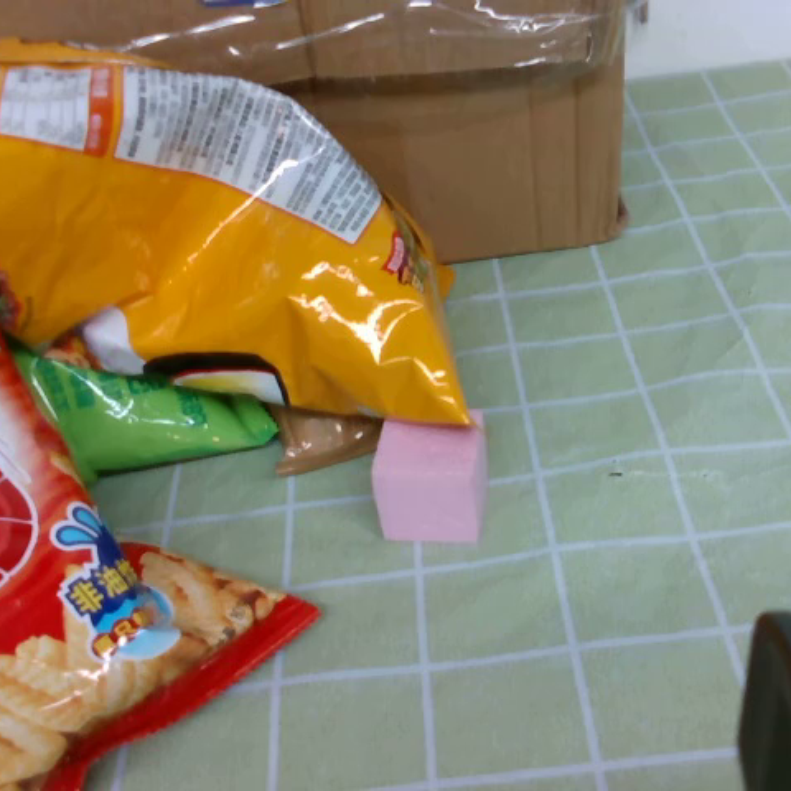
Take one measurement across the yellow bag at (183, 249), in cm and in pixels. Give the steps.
Actual size ≈ 10.9 cm
Opposite edges: (158, 370), (220, 76)
Apparent size = √((220 − 158)² + (370 − 76)²) = 300 px
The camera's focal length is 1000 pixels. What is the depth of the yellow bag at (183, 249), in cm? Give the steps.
Depth = focal length × actual size ÷ apparent size = 1000 × 10.9 ÷ 300 = 36.3 cm
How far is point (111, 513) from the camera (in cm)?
40.8
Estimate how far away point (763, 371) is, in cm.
41.9
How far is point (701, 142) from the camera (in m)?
0.57
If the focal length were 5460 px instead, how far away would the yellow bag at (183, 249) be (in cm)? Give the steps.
Depth = focal length × actual size ÷ apparent size = 5460 × 10.9 ÷ 300 = 198.4 cm
